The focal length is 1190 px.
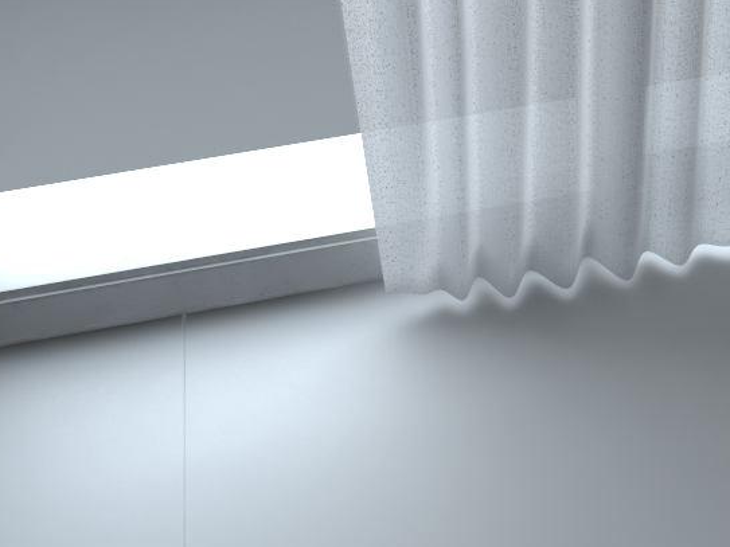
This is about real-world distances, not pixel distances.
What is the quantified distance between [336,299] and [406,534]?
428 millimetres

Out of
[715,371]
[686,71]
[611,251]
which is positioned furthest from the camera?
[611,251]

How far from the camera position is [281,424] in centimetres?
170

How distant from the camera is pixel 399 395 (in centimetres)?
171

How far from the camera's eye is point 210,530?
1.60 m

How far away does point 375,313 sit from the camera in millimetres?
1823

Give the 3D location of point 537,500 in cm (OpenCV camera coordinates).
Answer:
(22, 29, 156)

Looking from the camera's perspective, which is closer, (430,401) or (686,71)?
(686,71)

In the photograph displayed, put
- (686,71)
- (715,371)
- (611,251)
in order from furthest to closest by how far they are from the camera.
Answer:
(611,251) > (715,371) > (686,71)

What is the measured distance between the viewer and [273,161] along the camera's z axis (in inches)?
68.8

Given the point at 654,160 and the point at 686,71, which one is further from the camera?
the point at 654,160

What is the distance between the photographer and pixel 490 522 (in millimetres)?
1550

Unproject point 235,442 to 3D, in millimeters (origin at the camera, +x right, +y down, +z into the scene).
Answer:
(-174, 229, 1689)

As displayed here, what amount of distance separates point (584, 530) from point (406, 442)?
27cm

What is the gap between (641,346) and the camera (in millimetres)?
1715

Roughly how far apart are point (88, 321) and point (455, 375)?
0.56 m

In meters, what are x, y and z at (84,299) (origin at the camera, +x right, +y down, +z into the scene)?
(-0.41, 0.03, 1.81)

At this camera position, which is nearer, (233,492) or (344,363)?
(233,492)

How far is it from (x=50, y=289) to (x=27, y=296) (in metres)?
0.03

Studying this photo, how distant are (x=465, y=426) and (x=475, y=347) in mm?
141

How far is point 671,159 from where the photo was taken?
1672 mm

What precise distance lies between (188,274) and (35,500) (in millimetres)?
371

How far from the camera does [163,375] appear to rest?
1790 mm
